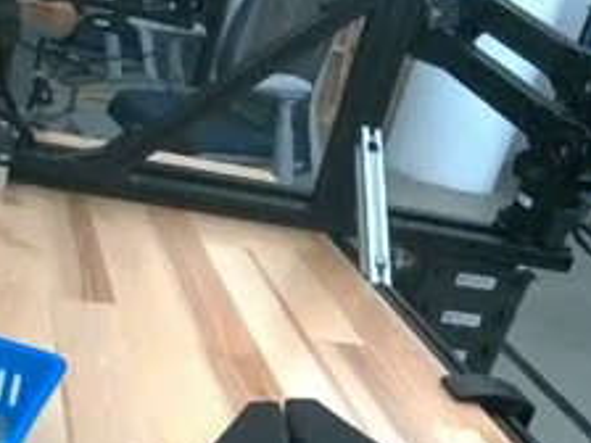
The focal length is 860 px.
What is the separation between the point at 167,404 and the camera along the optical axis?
45.8cm

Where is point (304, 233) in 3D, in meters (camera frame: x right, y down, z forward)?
(0.006, 0.012, 0.808)

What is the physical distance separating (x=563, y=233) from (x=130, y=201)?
446 mm

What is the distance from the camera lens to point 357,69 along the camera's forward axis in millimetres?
780

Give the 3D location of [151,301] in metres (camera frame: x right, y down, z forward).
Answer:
(-0.099, 0.055, 0.575)

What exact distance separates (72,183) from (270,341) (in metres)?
0.271

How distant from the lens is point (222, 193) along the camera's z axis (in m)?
0.788

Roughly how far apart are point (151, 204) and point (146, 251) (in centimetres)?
11.9

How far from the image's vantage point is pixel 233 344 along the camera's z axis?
1.803 ft

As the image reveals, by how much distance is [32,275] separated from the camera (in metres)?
0.561

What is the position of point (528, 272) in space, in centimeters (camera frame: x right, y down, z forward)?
(23.4, 5.4, 89.4)

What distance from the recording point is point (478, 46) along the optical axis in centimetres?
98.7

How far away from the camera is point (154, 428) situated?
1.415 ft

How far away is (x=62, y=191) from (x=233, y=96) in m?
0.171

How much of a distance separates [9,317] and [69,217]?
0.644 feet

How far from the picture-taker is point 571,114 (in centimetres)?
89.1

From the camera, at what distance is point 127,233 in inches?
26.80
